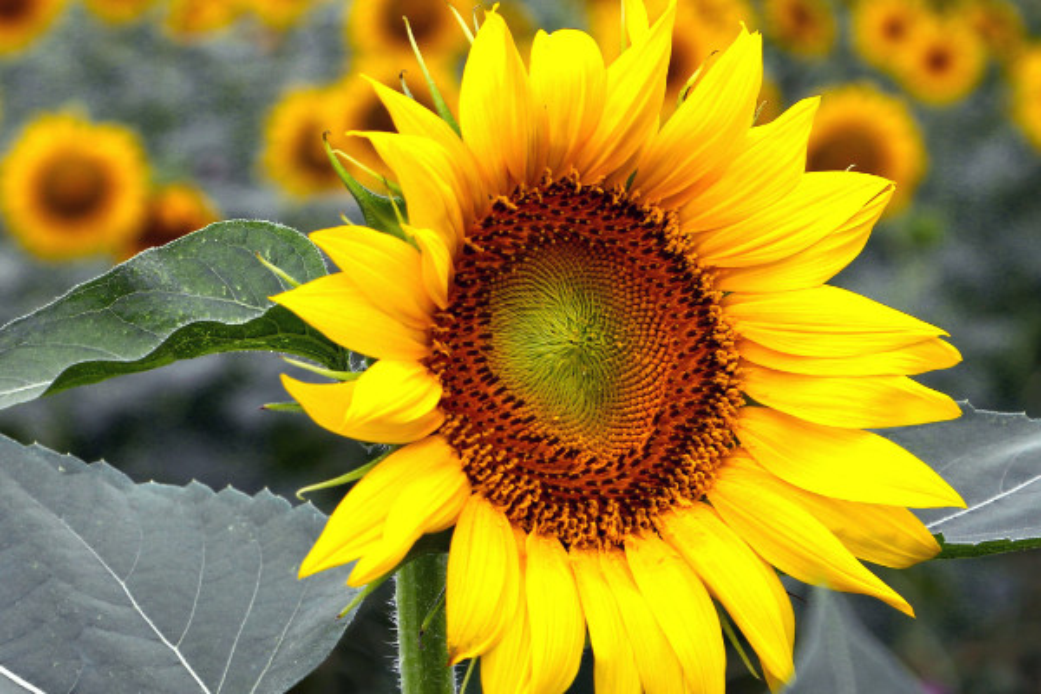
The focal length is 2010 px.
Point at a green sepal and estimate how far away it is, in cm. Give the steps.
Location: (370, 200)
Edge pixels: (323, 136), (406, 240)
Size in pixels = √((406 − 323)² + (240 − 136)²) = 133 px
Physical size ≈ 3.7 cm
Distance = focal length × physical size ÷ size in pixels = 2010 × 3.7 ÷ 133 = 55.9 cm
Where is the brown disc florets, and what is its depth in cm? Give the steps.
Location: (585, 365)
Edge pixels: (547, 177), (616, 545)
Size in pixels = √((616 − 547)² + (545 − 177)²) = 374 px
Physical size ≈ 11.5 cm
Distance = focal length × physical size ÷ size in pixels = 2010 × 11.5 ÷ 374 = 61.8 cm
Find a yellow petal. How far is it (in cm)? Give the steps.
Location: (840, 462)
Edge pixels: (736, 427), (963, 502)
Size in pixels = √((963 − 736)² + (502 − 427)²) = 239 px
Physical size ≈ 7.0 cm
Distance = focal length × physical size ÷ size in pixels = 2010 × 7.0 ÷ 239 = 58.9 cm
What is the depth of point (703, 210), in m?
0.610
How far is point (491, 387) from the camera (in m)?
0.595
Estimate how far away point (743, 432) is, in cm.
61.7
